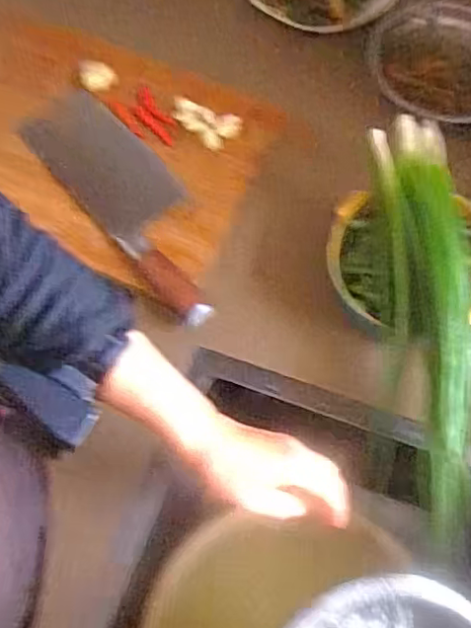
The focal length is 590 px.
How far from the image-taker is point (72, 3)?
1122 millimetres

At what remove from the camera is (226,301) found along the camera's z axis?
62.3 centimetres

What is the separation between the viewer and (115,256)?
2.013 ft

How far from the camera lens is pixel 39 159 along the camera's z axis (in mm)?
693

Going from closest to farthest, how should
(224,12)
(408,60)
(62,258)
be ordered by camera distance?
(62,258), (408,60), (224,12)

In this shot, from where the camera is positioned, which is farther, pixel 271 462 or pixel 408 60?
pixel 408 60

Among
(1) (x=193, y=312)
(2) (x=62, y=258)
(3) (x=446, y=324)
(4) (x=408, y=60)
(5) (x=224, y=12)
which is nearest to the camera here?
(2) (x=62, y=258)

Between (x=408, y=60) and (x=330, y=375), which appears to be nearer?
(x=330, y=375)

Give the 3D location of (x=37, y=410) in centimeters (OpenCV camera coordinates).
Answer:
(-12.9, 6.4, 38.8)

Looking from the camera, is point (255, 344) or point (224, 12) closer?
point (255, 344)

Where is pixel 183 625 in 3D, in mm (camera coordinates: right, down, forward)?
(-54, 324, 584)

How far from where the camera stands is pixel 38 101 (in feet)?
2.353

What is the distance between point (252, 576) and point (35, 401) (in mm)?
346

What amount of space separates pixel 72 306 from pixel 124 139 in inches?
13.78

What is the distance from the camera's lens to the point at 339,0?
29.73 inches

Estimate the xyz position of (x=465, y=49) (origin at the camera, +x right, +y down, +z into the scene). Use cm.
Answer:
(27.3, -30.8, 71.6)

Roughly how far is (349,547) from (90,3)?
3.357ft

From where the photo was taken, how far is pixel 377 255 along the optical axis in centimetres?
54.8

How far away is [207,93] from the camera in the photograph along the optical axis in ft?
2.337

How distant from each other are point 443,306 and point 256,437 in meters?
0.200

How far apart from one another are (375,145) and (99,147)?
0.310 m

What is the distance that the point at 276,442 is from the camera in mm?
429

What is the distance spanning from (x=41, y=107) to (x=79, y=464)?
0.421m
